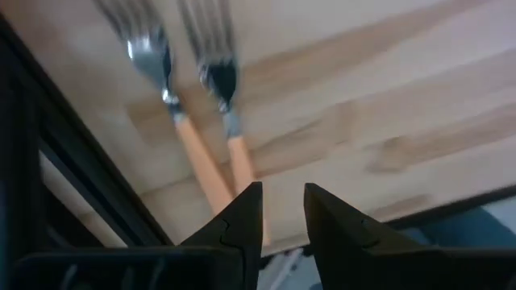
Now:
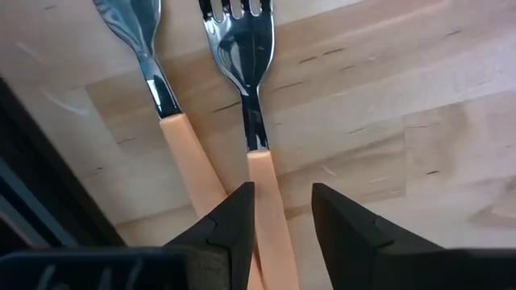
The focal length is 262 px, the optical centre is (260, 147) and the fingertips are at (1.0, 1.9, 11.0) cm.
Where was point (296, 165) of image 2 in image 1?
[258, 144]
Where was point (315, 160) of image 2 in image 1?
[269, 140]
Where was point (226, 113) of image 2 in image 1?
[213, 115]
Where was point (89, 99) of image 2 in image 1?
[126, 113]
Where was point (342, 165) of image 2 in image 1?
[285, 141]
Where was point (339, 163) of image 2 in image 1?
[284, 140]
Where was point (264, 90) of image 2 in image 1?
[236, 100]
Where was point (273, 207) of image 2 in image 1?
[245, 172]
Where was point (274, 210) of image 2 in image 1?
[246, 171]
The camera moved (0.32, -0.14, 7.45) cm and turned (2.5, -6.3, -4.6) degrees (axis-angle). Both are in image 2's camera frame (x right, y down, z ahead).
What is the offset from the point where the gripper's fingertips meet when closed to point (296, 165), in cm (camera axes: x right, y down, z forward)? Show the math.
Same point in image 1: (258, 144)
Lens distortion: small
With the camera's turn undone = (258, 144) rotated by (-2.5, 6.3, 4.6) degrees = (287, 156)
Disparity in x = 287 − 296 = -9 px, too small to triangulate
Estimated depth ≈ 12.1 cm
Right of the camera = (x − centre x) × depth ÷ focal length = (296 − 260) × 12.1 ÷ 262 = 1.7 cm
Down from the camera = (y − centre y) × depth ÷ focal length = (165 − 147) × 12.1 ÷ 262 = 0.8 cm
Offset = (right, down, depth) − fingertips = (1.7, 0.8, 12.1) − (1.0, 1.9, 11.0) = (0.7, -1.1, 1.1) cm
Between the fingers? maybe
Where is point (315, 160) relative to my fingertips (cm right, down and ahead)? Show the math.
Same point in image 1: (269, 140)
Lens distortion: small
With the camera's turn undone = (269, 140) rotated by (-2.5, 6.3, 4.6) degrees = (298, 153)
Disparity in x = 298 − 315 = -17 px
Pixels from centre = 298 − 260 = 38 px
Depth = (focal length × move right − pixels from centre × move ahead) ÷ disparity = (262 × 0.32 − 38 × 7.45) ÷ (-17) = (83.84 − 283.1) ÷ (-17) = -199.26 ÷ (-17) = 11.7 cm
Right of the camera = (x − centre x) × depth ÷ focal length = (315 − 260) × 11.7 ÷ 262 = 2.5 cm
Down from the camera = (y − centre y) × depth ÷ focal length = (160 − 147) × 11.7 ÷ 262 = 0.6 cm
Offset = (right, down, depth) − fingertips = (2.5, 0.6, 11.7) − (1.0, 1.9, 11.0) = (1.5, -1.3, 0.7) cm
Between the fingers? maybe
